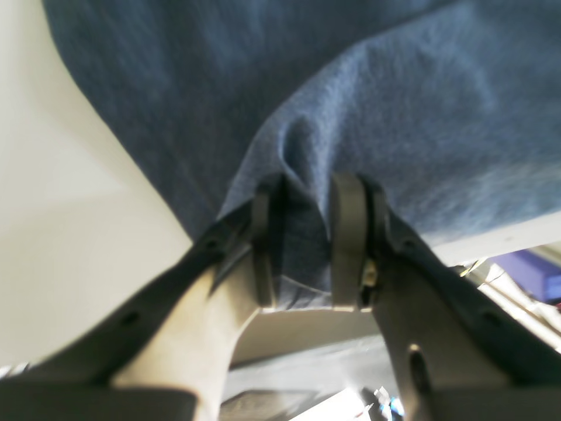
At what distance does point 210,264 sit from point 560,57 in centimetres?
18.7

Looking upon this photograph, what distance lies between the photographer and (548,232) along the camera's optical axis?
0.178 meters

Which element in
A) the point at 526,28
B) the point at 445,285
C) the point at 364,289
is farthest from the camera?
the point at 526,28

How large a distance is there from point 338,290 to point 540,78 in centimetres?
15.0

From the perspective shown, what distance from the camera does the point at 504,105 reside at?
0.146 m

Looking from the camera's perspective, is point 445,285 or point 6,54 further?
point 6,54

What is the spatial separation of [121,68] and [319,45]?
8.9cm

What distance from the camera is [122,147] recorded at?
161 mm

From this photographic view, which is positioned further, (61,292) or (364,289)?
(61,292)

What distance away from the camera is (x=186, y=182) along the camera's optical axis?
0.164 metres

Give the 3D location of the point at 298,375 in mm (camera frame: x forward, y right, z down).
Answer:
(569, 35, 298)

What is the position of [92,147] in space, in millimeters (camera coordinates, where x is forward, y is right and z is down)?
(162, -89, -30)

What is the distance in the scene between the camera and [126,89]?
0.501 feet

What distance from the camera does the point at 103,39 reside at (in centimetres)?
14.6

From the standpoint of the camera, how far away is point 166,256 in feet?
0.583

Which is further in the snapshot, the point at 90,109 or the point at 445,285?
the point at 90,109

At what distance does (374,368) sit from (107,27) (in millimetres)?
605

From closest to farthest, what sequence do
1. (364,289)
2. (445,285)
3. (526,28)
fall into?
(445,285) < (364,289) < (526,28)

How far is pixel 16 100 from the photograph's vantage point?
15.8 centimetres

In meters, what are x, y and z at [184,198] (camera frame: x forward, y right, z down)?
(0.165, -0.047, -0.006)

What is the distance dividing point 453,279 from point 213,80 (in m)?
0.133

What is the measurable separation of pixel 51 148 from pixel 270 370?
521 millimetres

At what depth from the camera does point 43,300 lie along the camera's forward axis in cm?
18.8
